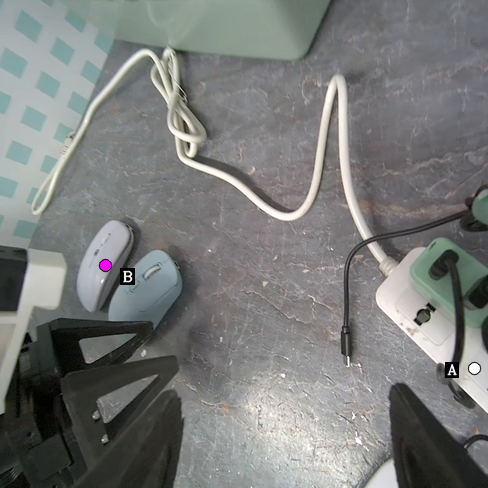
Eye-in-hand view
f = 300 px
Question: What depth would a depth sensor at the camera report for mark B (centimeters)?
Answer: around 35.9cm

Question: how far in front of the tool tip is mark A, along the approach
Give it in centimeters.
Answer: around 6.3cm

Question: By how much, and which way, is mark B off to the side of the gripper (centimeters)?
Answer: left by 21.5cm

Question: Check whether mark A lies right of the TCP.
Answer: yes

